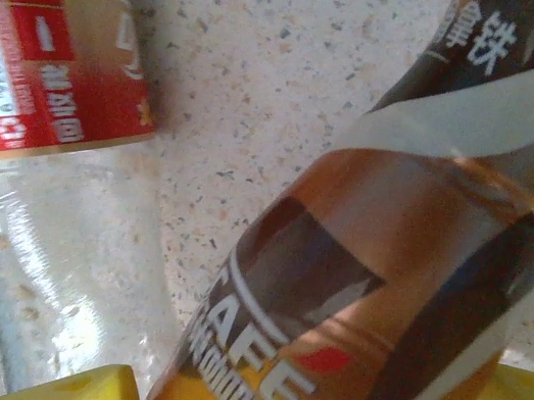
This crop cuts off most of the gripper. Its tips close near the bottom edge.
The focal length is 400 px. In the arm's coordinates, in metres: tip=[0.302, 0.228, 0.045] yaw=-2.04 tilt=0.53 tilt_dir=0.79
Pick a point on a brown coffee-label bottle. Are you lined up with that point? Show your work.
Brown coffee-label bottle: pixel (376, 283)
Where the gripper would land: (300, 385)
Gap right in the image ≈ 0.021 m
Gap up in the image ≈ 0.036 m
Image right, in the arm's axes = (cos(yaw), sin(yaw)) = (cos(-2.04), sin(-2.04)) = (-0.452, -0.892)
Image up, in the arm's axes = (-sin(yaw), cos(yaw)) = (0.892, -0.452)
Move = gap right × image right + gap up × image up = 0.021 × (-0.452, -0.892) + 0.036 × (0.892, -0.452) = (0.023, -0.035) m
New position = tip + move = (0.302, 0.228) + (0.023, -0.035) = (0.325, 0.193) m
Distance to move = √(0.023² + (-0.035)²) = 0.042 m
Lined up (within 0.02 m)? 0.042 ≥ 0.02, so no
